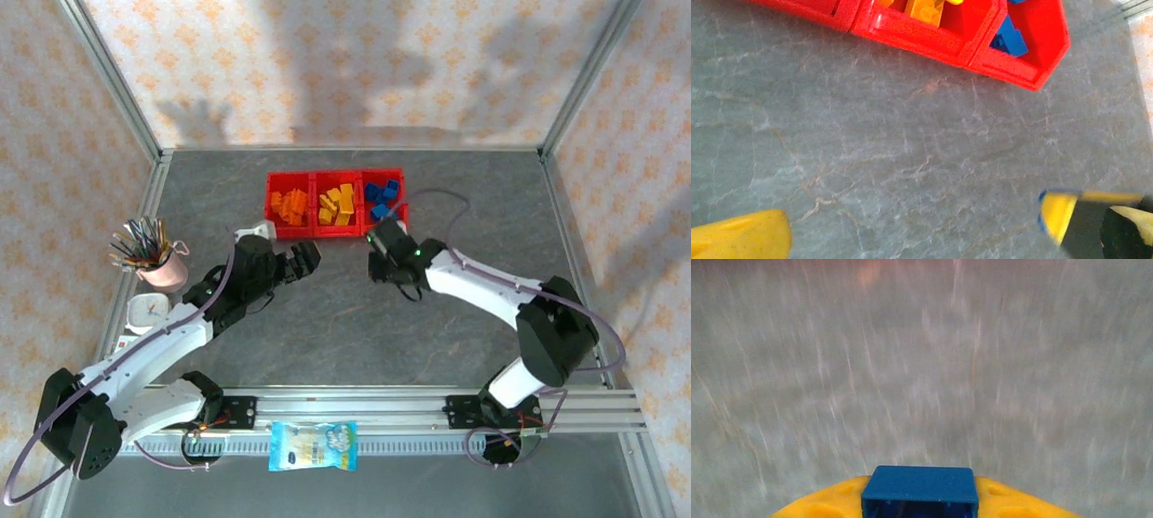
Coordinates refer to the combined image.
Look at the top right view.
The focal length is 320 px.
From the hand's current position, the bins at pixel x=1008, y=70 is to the right.
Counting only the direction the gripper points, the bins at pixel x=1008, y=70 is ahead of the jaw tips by 269 mm.
